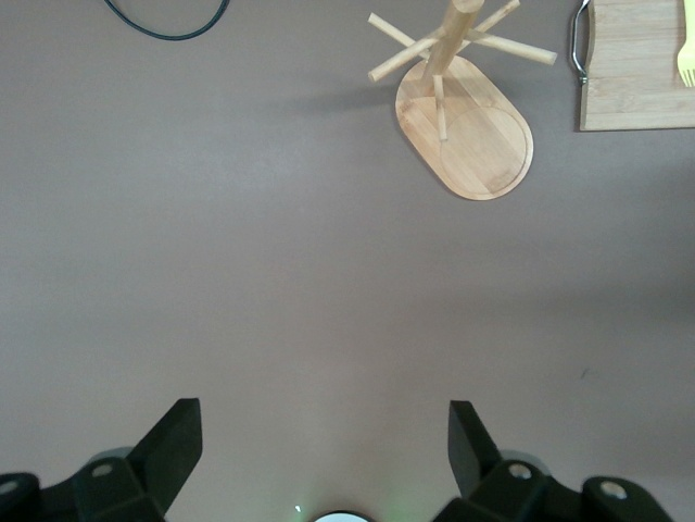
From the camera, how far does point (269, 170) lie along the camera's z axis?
2.050 feet

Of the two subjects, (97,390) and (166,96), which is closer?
(166,96)

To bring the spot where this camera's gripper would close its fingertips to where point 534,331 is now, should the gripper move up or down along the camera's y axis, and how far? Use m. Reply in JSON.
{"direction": "down", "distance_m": 0.037}

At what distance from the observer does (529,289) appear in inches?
24.71

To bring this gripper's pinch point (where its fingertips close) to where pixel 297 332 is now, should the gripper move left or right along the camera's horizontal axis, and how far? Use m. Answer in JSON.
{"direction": "left", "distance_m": 0.075}

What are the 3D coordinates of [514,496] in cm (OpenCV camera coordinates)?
(3.7, 5.3, 9.6)

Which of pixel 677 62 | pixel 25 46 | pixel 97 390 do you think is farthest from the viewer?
pixel 97 390

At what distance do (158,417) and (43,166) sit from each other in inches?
17.37

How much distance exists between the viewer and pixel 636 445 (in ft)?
2.156

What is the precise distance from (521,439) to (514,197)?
1.261 feet

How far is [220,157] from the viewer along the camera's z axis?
62.6 centimetres

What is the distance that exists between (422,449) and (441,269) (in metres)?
0.301

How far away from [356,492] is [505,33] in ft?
2.432

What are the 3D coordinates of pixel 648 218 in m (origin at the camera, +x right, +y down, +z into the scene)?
(0.426, -0.068, 0.597)

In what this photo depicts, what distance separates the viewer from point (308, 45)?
590mm

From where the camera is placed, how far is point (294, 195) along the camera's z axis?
0.629m

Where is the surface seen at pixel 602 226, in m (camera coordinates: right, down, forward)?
(0.363, -0.056, 0.604)

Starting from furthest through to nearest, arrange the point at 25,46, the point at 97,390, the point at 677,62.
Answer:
the point at 97,390, the point at 25,46, the point at 677,62

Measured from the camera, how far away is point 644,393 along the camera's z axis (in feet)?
2.105

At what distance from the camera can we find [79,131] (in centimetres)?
63.5

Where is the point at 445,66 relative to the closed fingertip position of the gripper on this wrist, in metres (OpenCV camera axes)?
(0.111, -0.274, 0.281)

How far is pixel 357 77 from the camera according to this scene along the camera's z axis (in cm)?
59.3

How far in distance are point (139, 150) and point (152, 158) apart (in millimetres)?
23

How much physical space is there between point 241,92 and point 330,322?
0.365 m

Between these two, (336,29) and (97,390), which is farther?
(97,390)

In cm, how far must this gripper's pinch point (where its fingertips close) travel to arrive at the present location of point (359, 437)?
57.1

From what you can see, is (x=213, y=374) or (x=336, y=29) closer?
(x=336, y=29)
